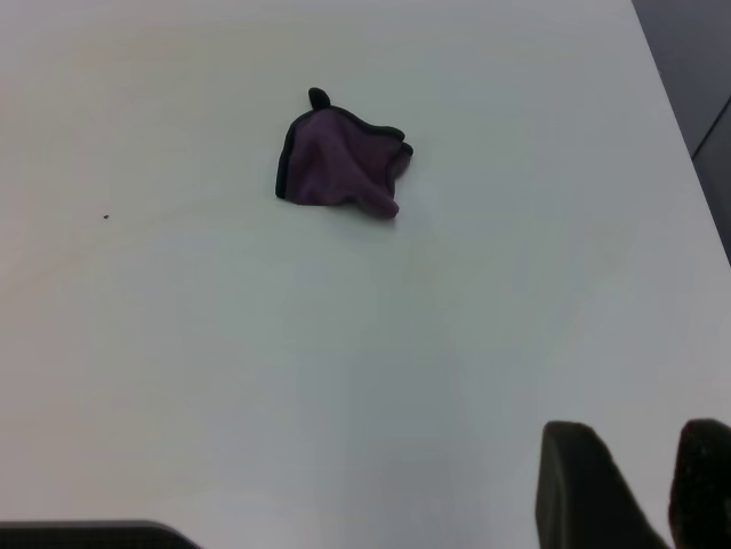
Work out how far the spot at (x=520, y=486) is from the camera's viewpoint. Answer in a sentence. Looking through the camera, the spot at (x=520, y=486) is about 48 centimetres away.
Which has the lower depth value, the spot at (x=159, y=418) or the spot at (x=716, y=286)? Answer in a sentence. Looking at the spot at (x=159, y=418) and the spot at (x=716, y=286), the camera sits closer to the spot at (x=159, y=418).
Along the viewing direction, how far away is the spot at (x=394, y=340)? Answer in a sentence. Looking through the camera, the spot at (x=394, y=340) is about 53 centimetres away.
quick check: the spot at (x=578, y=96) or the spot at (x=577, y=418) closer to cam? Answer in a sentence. Checking the spot at (x=578, y=96) against the spot at (x=577, y=418), the one with less depth is the spot at (x=577, y=418).
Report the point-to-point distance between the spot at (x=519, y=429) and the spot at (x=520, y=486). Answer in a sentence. The vector from the spot at (x=519, y=429) to the spot at (x=520, y=486) has a length of 4 centimetres.
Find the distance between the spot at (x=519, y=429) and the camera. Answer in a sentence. The depth of the spot at (x=519, y=429) is 50 centimetres.
